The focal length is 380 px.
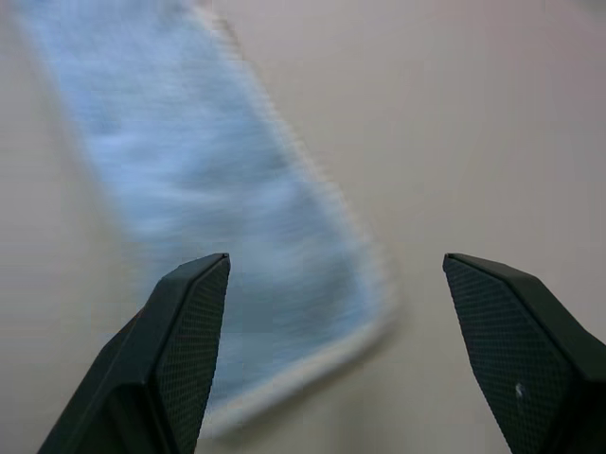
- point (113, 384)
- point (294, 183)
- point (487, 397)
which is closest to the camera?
point (113, 384)

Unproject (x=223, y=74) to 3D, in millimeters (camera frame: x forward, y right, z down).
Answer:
(247, -50, -102)

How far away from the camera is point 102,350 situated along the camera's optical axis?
63mm

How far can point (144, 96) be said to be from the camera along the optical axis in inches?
8.82

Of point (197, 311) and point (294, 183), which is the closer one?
point (197, 311)

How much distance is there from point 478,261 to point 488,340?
0.02 meters

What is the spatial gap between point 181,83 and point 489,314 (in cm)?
22.2

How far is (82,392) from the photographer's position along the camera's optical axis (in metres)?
0.06

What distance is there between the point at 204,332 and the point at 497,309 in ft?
0.20

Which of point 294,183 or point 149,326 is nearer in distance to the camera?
point 149,326

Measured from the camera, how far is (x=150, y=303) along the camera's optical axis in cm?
7.1

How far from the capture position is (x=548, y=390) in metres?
0.06

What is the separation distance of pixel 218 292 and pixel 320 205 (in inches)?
4.85

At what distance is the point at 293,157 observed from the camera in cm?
22.2

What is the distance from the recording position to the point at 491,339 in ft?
0.26

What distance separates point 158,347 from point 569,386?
65 mm

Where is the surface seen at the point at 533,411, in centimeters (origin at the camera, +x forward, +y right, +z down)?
(6.5, 4.2, 3.3)

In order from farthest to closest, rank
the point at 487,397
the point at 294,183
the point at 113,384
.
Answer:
the point at 294,183, the point at 487,397, the point at 113,384

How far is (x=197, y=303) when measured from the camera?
7.6 cm

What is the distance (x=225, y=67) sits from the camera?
0.25m

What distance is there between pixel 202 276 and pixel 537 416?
0.224 ft

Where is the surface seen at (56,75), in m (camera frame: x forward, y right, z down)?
(0.223, -0.146, -0.092)
